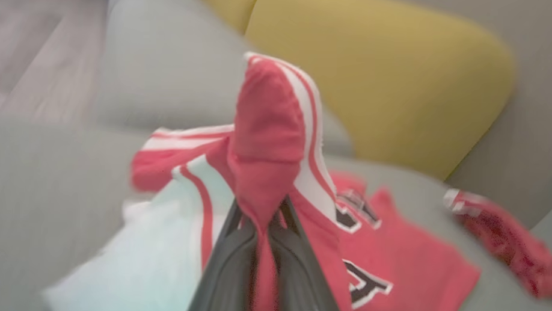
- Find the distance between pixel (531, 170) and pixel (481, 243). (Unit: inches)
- 19.7 inches.
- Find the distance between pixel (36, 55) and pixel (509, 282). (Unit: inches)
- 63.7 inches.
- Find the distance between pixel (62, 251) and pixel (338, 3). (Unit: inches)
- 40.3 inches.
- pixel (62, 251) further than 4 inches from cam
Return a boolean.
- True
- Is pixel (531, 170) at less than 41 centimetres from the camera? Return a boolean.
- False
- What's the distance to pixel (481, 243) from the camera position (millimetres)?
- 403 millimetres.
